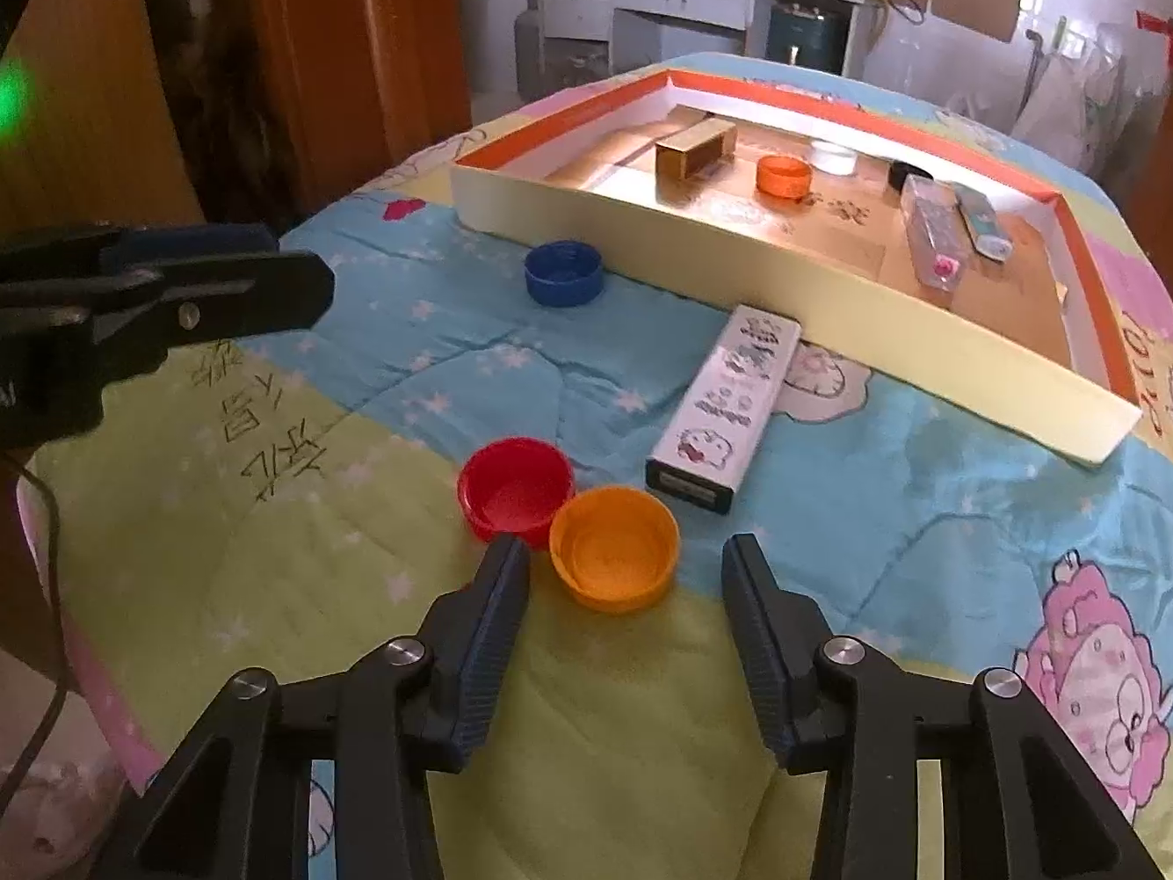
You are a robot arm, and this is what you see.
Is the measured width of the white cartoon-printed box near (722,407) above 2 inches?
no

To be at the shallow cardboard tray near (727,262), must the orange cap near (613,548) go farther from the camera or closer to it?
farther

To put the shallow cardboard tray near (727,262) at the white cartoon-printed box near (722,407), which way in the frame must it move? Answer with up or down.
down

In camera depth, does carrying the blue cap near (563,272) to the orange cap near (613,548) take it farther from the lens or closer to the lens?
closer

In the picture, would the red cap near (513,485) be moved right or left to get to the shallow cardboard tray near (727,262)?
right

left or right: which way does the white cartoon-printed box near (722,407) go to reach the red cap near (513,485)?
left

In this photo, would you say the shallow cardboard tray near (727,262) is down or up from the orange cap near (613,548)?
up

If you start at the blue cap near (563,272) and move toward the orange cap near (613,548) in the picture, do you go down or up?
down

